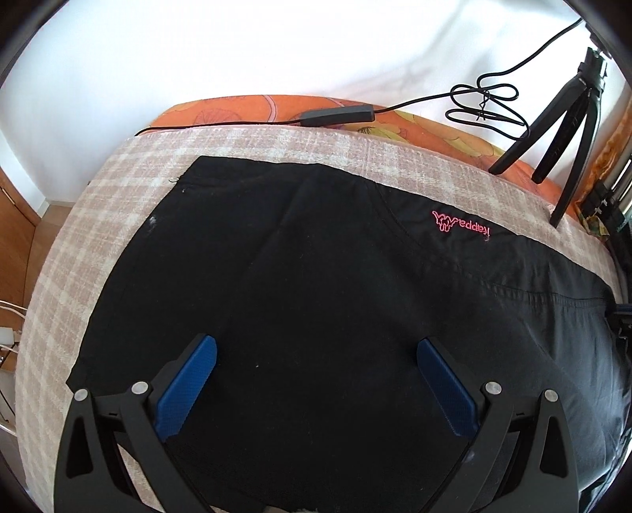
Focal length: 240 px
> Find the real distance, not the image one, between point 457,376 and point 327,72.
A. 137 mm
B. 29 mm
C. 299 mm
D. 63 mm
C
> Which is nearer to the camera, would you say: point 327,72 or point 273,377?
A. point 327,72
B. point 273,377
B
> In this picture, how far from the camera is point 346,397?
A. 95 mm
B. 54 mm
A
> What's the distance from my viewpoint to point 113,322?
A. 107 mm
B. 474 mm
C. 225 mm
A
